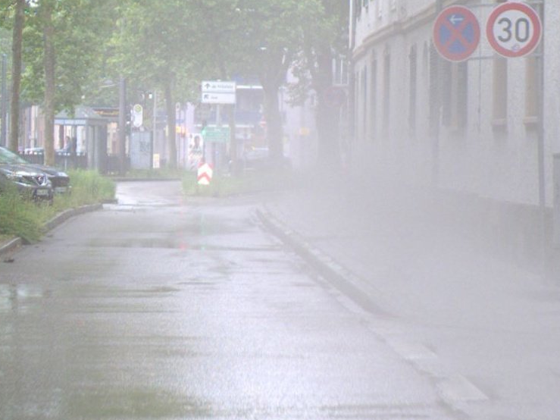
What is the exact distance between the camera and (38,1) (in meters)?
69.8

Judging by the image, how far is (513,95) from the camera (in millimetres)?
33765

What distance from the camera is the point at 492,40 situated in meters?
27.5

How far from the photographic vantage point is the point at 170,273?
90.9 ft

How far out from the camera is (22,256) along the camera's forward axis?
36.7 m

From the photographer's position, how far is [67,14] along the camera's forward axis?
234 feet

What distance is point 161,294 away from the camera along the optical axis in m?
27.4

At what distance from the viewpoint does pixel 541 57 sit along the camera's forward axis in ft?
89.5
